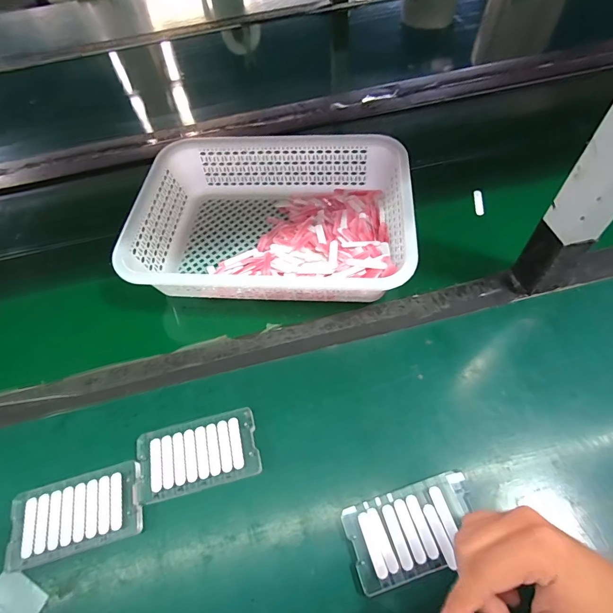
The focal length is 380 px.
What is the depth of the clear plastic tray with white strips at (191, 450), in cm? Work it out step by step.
Edge pixels: (137, 486), (260, 453)
Actual size ≈ 13.2 cm
Size in the image = √((260 − 137)² + (486 − 453)²) = 127 px
Depth = focal length × actual size ÷ size in the image = 380 × 13.2 ÷ 127 = 39.5 cm
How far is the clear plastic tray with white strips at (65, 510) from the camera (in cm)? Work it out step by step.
Edge pixels: (6, 550), (141, 506)
Actual size ≈ 14.0 cm
Size in the image = √((141 − 6)² + (550 − 506)²) = 142 px
Depth = focal length × actual size ÷ size in the image = 380 × 14.0 ÷ 142 = 37.5 cm
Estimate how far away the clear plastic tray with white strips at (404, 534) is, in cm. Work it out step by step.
Edge pixels: (350, 543), (469, 505)
Actual size ≈ 11.4 cm
Size in the image = √((469 − 350)² + (543 − 505)²) = 125 px
Depth = focal length × actual size ÷ size in the image = 380 × 11.4 ÷ 125 = 34.7 cm
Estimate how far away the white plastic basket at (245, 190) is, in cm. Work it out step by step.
Edge pixels: (112, 253), (419, 251)
Actual size ≈ 42.4 cm
Size in the image = √((419 − 112)² + (253 − 251)²) = 307 px
Depth = focal length × actual size ÷ size in the image = 380 × 42.4 ÷ 307 = 52.5 cm
